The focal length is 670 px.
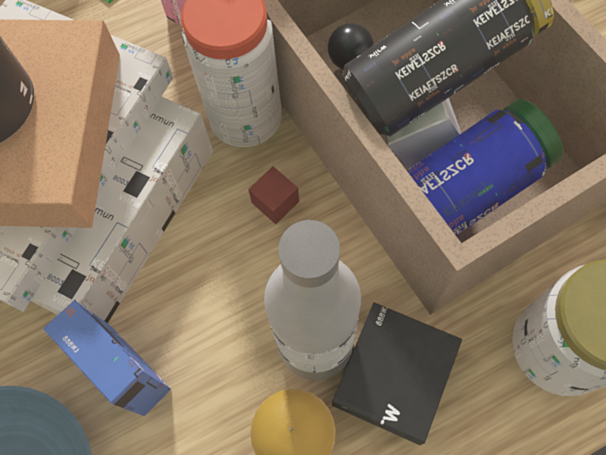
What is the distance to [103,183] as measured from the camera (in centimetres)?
52.0

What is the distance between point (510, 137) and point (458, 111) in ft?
0.452

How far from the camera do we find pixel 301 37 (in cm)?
50.5

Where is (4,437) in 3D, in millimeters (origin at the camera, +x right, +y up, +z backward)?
(-232, -163, -518)

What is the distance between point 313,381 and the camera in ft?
1.740

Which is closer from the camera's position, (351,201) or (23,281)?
(23,281)

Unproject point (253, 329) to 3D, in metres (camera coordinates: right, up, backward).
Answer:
(-0.041, -0.084, -0.547)

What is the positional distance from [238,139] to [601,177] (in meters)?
0.295

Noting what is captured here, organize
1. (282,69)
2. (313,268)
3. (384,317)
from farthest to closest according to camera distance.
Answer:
(282,69) → (384,317) → (313,268)

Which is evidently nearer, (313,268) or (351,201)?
(313,268)

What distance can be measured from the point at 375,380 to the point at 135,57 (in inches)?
12.36

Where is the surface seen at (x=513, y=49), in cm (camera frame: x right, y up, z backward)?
(14.8, 12.5, -46.9)

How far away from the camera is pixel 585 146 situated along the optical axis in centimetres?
56.3

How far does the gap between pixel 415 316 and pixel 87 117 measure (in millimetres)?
296

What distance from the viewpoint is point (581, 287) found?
0.434 m

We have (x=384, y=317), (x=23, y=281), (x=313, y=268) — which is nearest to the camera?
(x=313, y=268)

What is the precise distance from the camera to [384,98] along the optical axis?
46.1 cm

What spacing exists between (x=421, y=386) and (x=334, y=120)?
20.9 cm

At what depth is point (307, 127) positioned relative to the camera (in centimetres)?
58.2

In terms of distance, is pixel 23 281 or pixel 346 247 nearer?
pixel 23 281

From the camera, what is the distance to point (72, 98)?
468mm

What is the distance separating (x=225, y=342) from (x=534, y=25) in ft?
1.096

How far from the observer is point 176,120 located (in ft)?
1.778
